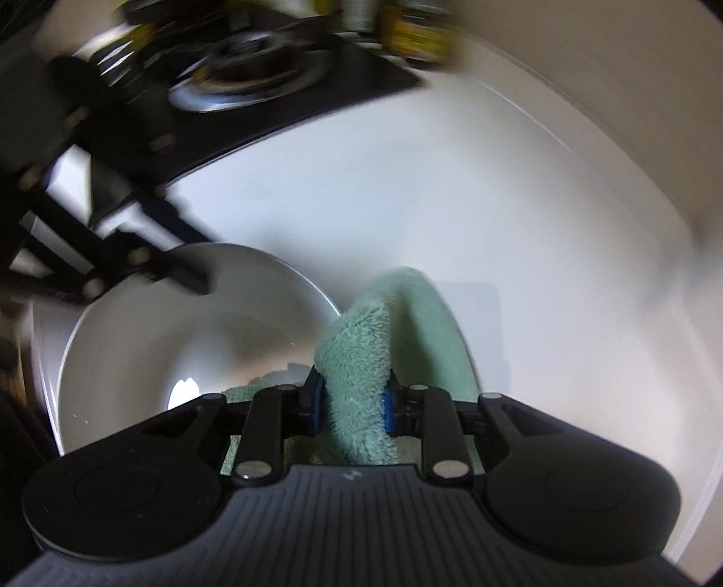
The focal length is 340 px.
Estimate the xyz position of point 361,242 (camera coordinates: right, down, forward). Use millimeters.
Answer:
(-1, -40, 214)

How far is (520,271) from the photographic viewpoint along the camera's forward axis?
21.3 centimetres

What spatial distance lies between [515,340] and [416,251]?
8.4 cm

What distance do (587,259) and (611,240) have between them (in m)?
0.044

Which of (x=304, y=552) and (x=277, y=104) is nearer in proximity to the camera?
(x=304, y=552)

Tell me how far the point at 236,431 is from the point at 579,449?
88mm

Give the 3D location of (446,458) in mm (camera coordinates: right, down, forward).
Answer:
(17, 31, 63)

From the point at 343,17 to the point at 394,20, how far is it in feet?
0.321

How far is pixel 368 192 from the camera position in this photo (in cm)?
23.4

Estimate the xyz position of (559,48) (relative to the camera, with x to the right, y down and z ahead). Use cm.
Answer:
(24.9, -32.8, 28.3)

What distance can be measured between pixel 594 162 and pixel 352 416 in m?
0.353

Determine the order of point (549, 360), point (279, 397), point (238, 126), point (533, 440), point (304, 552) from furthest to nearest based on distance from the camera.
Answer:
point (238, 126), point (549, 360), point (279, 397), point (533, 440), point (304, 552)

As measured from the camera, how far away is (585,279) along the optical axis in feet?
0.695

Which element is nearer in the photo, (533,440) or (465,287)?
(533,440)

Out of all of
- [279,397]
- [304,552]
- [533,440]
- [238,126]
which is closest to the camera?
[304,552]

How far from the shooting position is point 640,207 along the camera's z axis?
0.827 feet

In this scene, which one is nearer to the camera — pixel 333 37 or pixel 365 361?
pixel 365 361

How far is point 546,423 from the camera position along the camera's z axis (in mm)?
73

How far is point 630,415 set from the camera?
0.171 m

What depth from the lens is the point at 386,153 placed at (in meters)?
0.255

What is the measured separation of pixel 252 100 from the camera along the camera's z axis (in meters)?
0.289

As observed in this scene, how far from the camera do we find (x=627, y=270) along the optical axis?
0.216 m

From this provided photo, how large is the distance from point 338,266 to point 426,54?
1.113 feet
